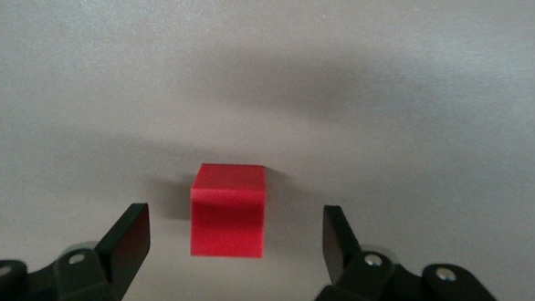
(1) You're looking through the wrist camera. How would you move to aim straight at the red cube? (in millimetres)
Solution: Jog 2 mm left and 15 mm up.
